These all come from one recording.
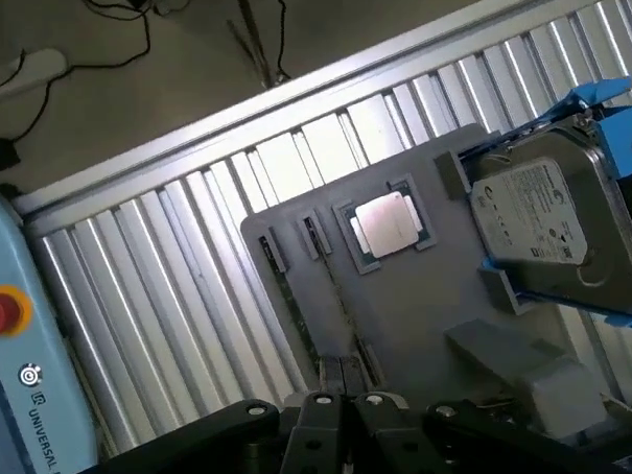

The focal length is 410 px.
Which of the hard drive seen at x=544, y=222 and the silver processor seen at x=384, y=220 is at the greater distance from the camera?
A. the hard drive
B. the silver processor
B

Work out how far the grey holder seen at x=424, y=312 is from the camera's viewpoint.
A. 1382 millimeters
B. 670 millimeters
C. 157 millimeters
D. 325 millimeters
D

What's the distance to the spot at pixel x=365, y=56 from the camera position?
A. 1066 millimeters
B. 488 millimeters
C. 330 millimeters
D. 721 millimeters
C

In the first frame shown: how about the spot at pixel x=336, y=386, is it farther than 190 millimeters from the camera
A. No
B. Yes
A

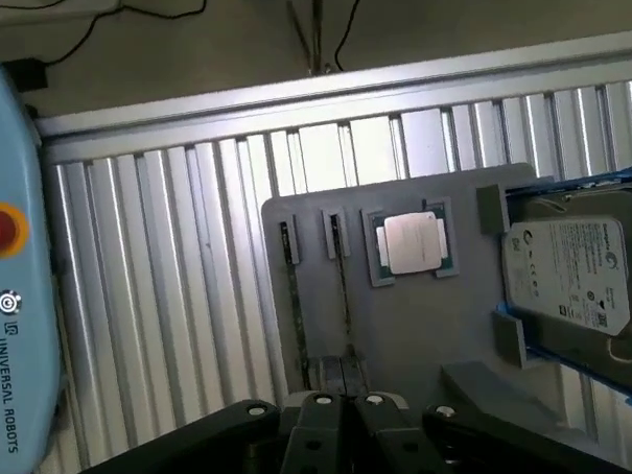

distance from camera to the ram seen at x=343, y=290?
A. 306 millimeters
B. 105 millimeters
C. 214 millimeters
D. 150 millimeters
A

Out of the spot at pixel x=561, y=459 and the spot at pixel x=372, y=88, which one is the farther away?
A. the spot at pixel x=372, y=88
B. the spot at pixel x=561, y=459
A

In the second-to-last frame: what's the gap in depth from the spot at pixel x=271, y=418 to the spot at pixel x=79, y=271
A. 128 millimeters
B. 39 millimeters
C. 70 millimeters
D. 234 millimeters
D

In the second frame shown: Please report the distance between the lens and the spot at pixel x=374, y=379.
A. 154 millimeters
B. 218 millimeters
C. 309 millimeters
C

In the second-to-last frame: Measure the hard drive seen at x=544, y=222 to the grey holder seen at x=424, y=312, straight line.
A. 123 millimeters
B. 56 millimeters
A

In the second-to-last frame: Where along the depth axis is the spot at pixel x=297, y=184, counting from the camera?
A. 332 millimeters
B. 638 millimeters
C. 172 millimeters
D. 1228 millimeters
A

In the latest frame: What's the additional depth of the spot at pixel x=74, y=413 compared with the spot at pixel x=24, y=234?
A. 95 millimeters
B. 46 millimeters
B

